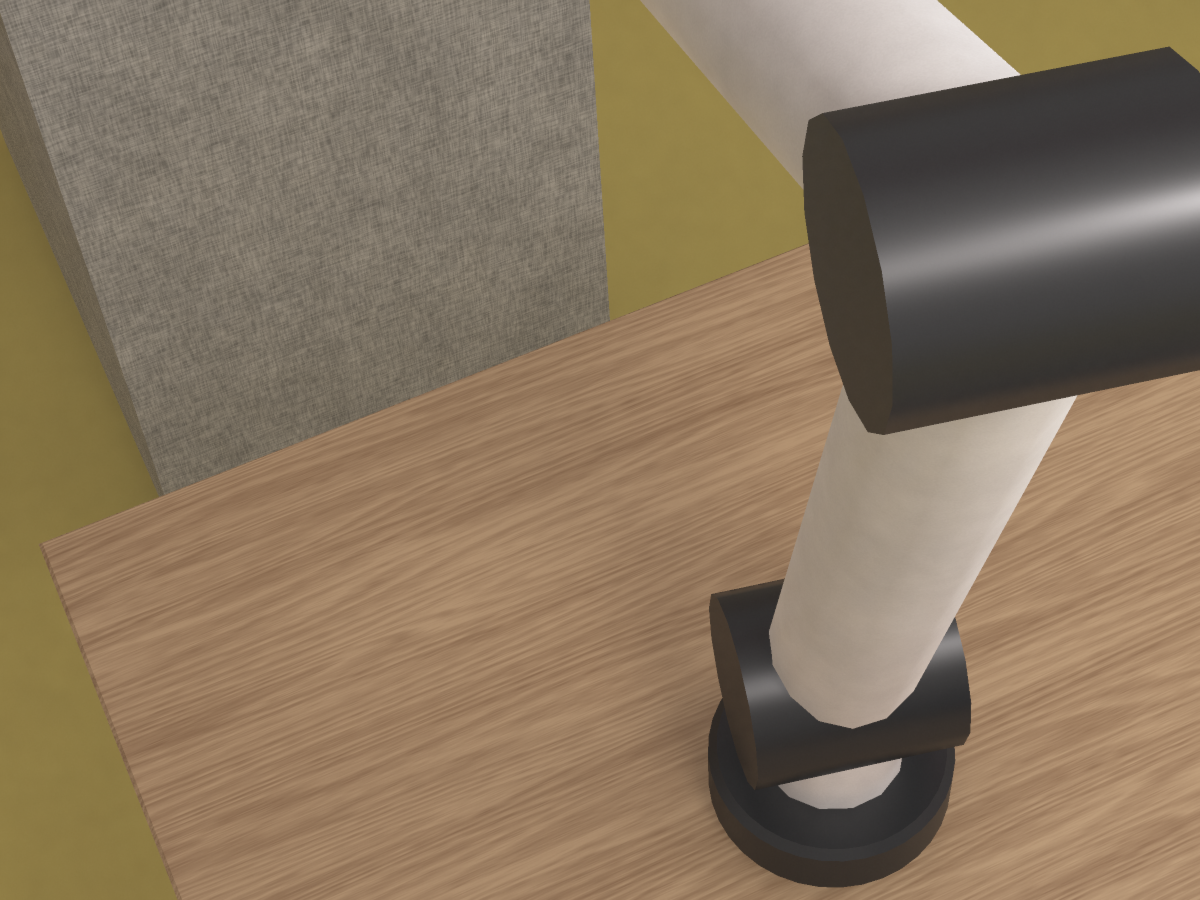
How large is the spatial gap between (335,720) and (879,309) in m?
0.610

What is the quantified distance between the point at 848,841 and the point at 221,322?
1015mm

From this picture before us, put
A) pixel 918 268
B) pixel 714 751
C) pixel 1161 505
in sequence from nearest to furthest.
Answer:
pixel 918 268
pixel 714 751
pixel 1161 505

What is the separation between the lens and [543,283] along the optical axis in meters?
2.080

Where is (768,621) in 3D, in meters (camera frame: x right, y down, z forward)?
(0.071, 0.072, 0.993)

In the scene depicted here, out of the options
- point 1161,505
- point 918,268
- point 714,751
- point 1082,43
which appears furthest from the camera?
point 1082,43

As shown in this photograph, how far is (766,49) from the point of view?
27.21 inches

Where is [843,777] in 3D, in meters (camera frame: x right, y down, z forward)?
(0.107, 0.144, 1.039)

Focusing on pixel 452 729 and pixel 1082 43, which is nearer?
pixel 452 729

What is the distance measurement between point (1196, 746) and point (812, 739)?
0.750 ft

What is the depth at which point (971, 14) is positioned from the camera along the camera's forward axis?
2.523 meters

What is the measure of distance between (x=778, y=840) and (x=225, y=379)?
3.414 ft

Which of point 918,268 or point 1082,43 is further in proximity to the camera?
point 1082,43

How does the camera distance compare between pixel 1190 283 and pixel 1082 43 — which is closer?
pixel 1190 283

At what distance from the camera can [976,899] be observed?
42.21 inches

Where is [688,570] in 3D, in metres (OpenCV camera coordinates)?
(0.044, 0.060, 1.181)

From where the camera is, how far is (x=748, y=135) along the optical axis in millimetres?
2435

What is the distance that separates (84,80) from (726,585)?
0.739m

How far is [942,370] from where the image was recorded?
0.590m

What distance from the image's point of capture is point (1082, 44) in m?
2.490

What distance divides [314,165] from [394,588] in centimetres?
73.3

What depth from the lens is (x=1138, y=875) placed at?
3.528 feet

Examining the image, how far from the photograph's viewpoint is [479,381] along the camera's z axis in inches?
49.46
